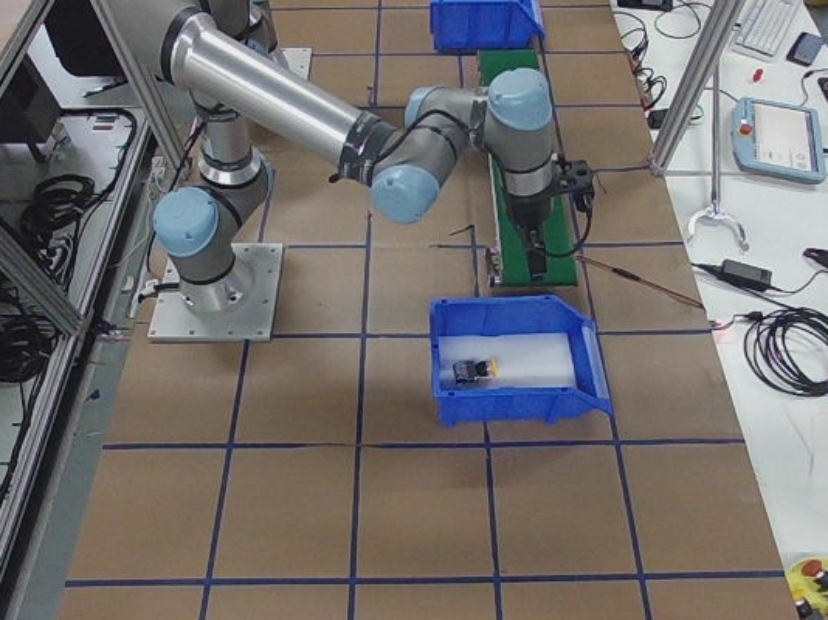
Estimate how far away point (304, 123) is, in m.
0.694
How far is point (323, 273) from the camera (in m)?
1.262
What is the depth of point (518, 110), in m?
0.700
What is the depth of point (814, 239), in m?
1.396
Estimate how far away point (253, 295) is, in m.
1.217
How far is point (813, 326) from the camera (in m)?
1.261
